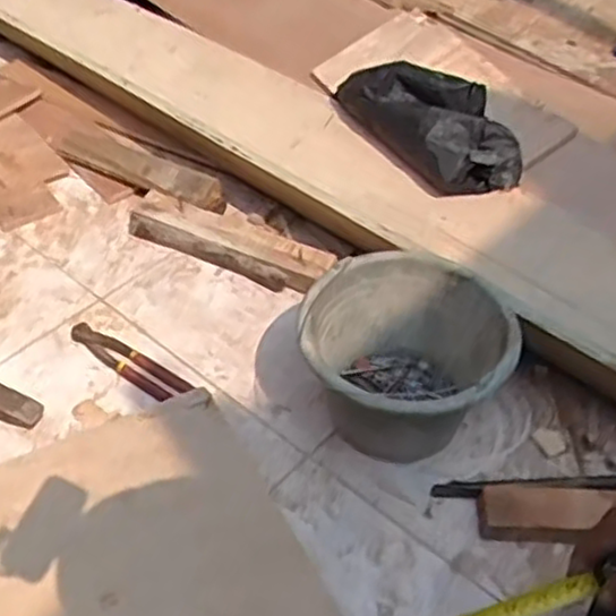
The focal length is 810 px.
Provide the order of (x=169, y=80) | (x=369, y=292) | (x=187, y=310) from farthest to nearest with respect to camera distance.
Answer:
1. (x=169, y=80)
2. (x=187, y=310)
3. (x=369, y=292)

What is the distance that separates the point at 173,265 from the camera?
1219 millimetres

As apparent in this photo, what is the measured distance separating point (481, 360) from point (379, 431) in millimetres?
154

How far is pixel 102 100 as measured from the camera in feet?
4.887

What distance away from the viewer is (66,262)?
1219 millimetres

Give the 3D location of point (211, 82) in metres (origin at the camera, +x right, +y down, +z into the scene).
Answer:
(-0.168, -0.391, 1.404)

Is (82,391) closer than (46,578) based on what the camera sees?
No

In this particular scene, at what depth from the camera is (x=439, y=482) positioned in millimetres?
972

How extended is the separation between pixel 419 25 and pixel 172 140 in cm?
46.3

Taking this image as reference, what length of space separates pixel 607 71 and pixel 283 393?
1056 millimetres

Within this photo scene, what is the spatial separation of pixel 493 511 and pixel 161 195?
2.270 ft

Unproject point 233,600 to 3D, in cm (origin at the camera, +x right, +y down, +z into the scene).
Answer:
(-7.2, 28.5, 79.3)

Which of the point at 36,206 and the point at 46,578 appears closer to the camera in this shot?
the point at 46,578

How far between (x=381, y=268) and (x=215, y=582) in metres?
0.426

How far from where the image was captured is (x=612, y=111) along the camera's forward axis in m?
1.329

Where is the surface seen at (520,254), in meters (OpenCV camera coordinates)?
(0.293, -0.074, 1.130)

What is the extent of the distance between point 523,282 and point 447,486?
12.90 inches

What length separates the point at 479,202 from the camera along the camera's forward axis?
117.7 centimetres

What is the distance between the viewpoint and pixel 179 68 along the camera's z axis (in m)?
1.428

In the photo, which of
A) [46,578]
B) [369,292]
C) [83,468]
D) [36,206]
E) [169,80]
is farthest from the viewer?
[169,80]

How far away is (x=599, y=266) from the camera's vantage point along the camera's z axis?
1.106 metres

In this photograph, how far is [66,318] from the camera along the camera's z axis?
1.126m

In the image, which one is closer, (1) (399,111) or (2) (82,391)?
(2) (82,391)
